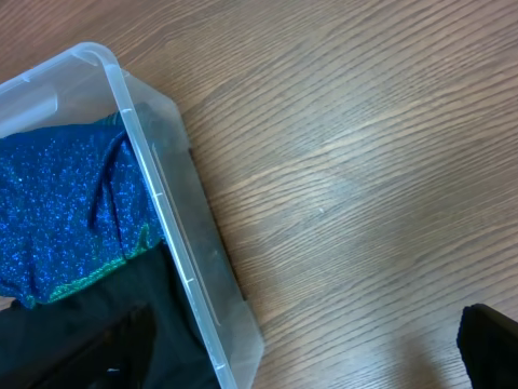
how far forward must the claw go to be level with the glittery blue cloth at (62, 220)
A. 0.452 metres B. 0.225 metres
B
how far forward must the claw go to be level with the container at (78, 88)
A. 0.443 metres B. 0.302 metres
B
what's the side-to-side gap from the fingers to the glittery blue cloth
A. 0.241 metres to the left B. 0.241 metres to the right
A
need to line up on the container, how much each way
A. 0.241 metres to the right, 0.021 metres down B. 0.241 metres to the left, 0.021 metres up C. 0.241 metres to the left, 0.021 metres down D. 0.241 metres to the right, 0.021 metres up
B
